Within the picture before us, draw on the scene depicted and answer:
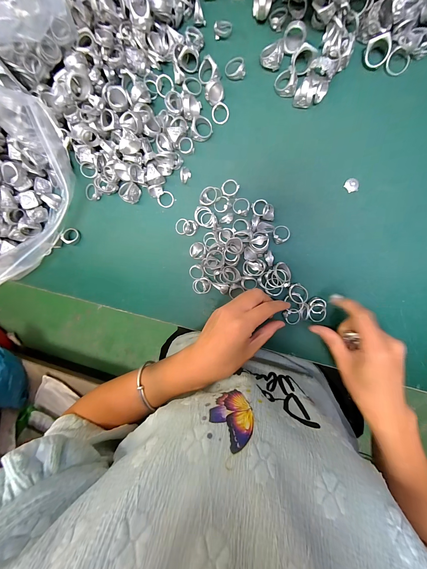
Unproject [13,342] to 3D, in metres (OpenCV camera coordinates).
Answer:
(-1.064, 0.308, 1.177)

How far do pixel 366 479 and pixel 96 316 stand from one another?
116.8 cm

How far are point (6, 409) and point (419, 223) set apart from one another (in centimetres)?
147.7

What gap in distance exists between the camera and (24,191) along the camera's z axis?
1.008 ft

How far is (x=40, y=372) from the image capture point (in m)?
0.961

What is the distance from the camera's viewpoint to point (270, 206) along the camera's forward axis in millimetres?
286

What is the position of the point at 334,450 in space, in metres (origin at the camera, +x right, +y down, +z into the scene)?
(0.097, 0.132, 0.176)

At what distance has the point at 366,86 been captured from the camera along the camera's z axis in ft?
0.855

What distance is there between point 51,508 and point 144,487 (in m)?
0.084

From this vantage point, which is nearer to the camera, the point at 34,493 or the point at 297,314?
the point at 34,493

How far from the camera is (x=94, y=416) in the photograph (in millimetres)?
279

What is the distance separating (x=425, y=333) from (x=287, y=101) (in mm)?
338

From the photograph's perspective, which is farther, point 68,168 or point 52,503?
point 68,168

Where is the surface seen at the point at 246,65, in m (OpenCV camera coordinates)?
(0.041, -0.276, 0.279)

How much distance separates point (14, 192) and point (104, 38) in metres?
0.226

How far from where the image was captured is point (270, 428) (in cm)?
17.7

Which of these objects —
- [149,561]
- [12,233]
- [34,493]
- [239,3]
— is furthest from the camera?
[12,233]

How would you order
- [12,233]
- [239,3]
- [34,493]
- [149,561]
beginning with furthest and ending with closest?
[12,233] → [239,3] → [34,493] → [149,561]

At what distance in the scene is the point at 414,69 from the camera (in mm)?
254

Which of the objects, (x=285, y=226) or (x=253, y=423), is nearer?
(x=253, y=423)

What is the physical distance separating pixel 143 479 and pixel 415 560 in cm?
17.8

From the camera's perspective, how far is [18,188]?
303 millimetres

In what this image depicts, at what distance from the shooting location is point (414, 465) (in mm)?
231
